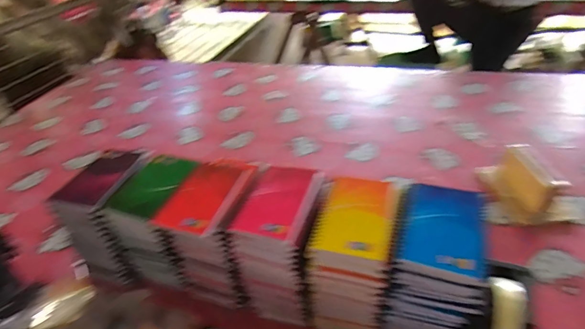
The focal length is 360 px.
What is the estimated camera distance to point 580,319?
49.8 cm

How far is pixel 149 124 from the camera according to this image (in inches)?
40.89

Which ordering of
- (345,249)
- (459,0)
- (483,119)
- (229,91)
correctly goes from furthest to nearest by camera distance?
(459,0) > (229,91) > (483,119) > (345,249)

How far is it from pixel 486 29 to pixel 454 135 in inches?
48.34

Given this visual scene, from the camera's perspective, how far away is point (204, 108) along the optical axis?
3.589 feet

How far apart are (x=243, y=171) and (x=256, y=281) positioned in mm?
158

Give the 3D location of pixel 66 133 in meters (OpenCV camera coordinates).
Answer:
(-0.669, -0.091, 1.064)

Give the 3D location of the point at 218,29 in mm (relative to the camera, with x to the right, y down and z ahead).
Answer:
(-465, -842, 2249)

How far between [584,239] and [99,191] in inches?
31.35

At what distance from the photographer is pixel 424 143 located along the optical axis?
0.86 metres

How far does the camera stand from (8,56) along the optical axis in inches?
46.71

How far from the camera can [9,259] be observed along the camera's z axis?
61.0 centimetres

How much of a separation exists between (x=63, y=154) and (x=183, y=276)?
0.64 metres

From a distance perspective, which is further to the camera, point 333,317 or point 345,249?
point 333,317

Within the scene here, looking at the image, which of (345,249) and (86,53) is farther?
(86,53)

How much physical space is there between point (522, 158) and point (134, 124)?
3.182 feet

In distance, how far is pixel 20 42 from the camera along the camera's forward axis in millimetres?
1275

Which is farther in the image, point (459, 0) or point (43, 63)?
point (459, 0)

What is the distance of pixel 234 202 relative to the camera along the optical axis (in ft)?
1.59

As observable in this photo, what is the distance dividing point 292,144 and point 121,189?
0.44m

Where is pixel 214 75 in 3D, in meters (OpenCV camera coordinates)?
(-0.283, -0.324, 1.307)

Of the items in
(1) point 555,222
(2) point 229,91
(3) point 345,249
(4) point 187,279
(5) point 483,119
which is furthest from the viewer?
(2) point 229,91

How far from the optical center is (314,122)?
3.186ft
